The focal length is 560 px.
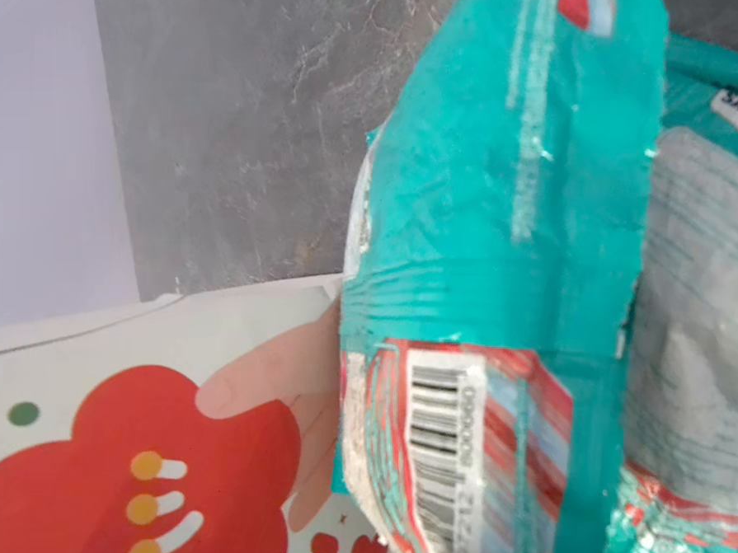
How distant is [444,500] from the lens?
0.086 m

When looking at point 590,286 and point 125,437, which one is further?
point 125,437

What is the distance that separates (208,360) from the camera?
0.725ft

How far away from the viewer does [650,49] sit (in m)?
0.076

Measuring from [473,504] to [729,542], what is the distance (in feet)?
0.190

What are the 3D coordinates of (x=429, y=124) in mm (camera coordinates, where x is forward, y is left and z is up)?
(96, -11, 24)

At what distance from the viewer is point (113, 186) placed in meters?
0.699

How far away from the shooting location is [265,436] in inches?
8.53

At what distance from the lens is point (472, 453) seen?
82 millimetres

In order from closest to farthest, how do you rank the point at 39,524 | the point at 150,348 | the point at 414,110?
the point at 414,110 → the point at 39,524 → the point at 150,348

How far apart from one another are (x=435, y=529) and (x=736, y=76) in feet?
0.328

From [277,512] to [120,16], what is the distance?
48.2 cm

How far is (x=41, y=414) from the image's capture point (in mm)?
195

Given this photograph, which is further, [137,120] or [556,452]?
[137,120]

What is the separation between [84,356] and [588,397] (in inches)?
7.12

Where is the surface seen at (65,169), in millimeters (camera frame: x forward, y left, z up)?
(681, 299, 103)

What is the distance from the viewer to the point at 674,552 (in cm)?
9.9

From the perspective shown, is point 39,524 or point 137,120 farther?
point 137,120

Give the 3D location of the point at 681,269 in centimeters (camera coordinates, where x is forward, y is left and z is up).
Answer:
(9.0, -5.6, 0.1)

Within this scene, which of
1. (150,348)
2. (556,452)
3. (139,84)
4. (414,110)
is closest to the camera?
(556,452)

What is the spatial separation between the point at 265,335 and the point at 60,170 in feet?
1.751

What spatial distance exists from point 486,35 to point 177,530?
17.2 centimetres

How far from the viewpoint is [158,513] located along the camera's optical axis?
19.4cm
